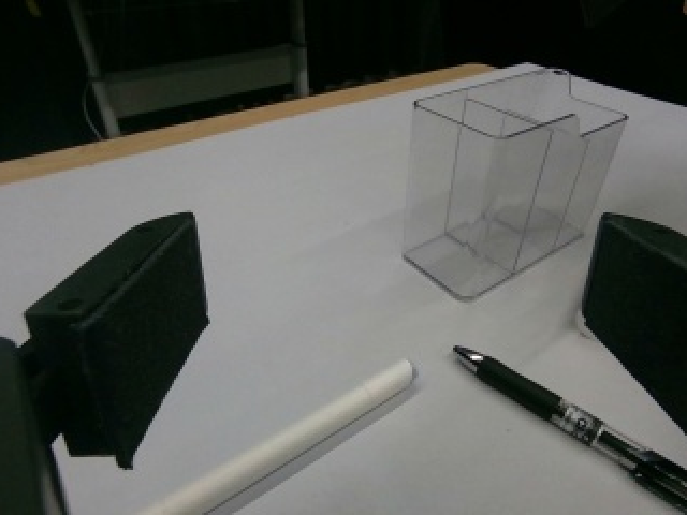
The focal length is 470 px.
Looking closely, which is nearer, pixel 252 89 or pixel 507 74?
pixel 507 74

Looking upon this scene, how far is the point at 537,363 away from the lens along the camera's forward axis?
0.763 ft

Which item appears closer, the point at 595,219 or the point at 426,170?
the point at 426,170

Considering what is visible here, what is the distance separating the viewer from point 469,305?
0.27 metres

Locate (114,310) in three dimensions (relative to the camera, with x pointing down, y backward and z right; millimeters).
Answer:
(8, -69, -33)

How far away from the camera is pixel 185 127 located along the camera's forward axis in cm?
53.2

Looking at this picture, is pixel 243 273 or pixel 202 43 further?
pixel 202 43

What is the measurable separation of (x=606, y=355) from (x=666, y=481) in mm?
71

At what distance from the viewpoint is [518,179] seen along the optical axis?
23.0 centimetres

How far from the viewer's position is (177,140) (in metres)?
0.50

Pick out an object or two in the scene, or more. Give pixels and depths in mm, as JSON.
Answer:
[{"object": "stick", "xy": [284, 445], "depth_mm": 191}, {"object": "organizer", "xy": [507, 183], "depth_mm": 226}]

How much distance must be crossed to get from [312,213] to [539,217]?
0.16 m

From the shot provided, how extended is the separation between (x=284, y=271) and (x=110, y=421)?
0.744 ft

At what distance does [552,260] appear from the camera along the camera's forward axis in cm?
30.1

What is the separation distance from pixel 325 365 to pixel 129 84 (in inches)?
64.01

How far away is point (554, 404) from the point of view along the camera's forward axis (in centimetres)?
20.1

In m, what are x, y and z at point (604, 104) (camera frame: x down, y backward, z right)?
(-0.181, -0.533, 0.307)

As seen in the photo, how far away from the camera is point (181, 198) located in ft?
1.21
